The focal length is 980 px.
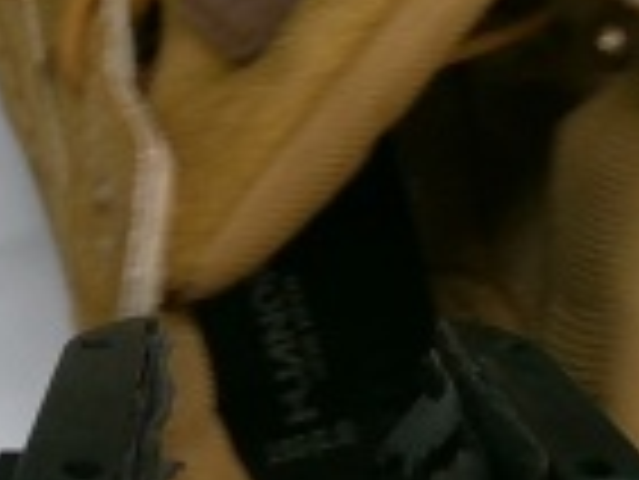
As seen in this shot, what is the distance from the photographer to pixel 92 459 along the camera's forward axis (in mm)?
76

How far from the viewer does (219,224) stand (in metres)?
0.130

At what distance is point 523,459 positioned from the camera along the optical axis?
0.275 ft

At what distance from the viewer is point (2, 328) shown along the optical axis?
0.255m

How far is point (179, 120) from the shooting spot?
0.137 m
